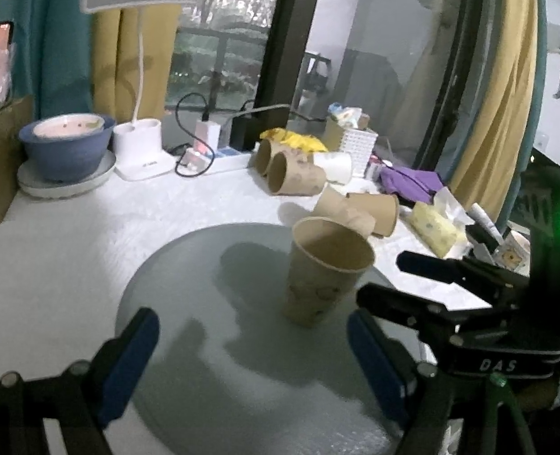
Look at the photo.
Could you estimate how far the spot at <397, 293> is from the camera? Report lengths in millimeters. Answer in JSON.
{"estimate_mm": 142}
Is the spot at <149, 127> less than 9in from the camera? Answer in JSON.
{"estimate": false}
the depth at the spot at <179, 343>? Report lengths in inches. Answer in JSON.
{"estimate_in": 7.7}
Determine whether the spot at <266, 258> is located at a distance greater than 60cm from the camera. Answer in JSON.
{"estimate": false}
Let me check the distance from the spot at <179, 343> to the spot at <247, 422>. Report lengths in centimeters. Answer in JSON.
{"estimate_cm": 8.4}
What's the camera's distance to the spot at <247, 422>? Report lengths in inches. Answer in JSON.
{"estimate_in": 6.2}
